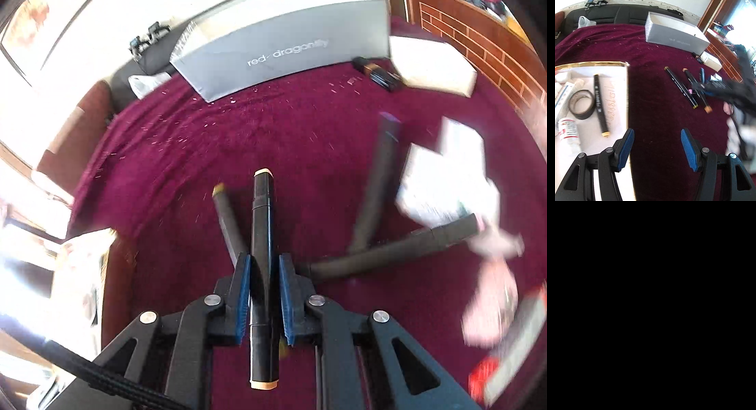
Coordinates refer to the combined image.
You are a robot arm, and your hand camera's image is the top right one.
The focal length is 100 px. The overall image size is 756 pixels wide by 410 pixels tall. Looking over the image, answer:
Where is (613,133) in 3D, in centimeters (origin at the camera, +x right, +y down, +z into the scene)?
(-7.4, 5.7, 15.6)

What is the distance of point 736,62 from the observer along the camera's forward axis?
2.361 ft

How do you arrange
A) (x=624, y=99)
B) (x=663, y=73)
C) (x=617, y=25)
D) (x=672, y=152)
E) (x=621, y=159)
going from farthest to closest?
1. (x=617, y=25)
2. (x=663, y=73)
3. (x=624, y=99)
4. (x=672, y=152)
5. (x=621, y=159)

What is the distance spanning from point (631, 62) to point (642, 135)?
0.206 meters

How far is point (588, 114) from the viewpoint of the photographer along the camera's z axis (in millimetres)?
151

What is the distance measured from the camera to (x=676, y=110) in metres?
0.225

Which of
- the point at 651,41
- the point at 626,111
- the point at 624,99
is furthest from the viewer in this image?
the point at 651,41

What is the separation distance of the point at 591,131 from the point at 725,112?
37.2 cm

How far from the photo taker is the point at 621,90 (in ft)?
0.687

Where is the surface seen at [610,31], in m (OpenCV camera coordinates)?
(-0.217, -0.335, 0.363)

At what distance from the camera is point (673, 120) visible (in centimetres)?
20.9

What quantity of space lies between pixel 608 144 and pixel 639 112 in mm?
87

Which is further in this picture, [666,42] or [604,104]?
[666,42]

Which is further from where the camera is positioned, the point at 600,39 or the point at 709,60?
the point at 709,60

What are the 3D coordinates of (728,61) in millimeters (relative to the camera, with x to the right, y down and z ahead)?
(783, -435, 816)

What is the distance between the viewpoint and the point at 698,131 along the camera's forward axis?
0.691ft

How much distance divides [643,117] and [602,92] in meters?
0.102

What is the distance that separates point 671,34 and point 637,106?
325 mm

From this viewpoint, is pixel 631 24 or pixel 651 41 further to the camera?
pixel 631 24

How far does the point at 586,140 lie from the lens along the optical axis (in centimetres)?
13.2

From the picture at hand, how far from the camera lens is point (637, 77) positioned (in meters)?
0.245

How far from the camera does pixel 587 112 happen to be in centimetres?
14.7

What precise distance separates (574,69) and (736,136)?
0.366 m
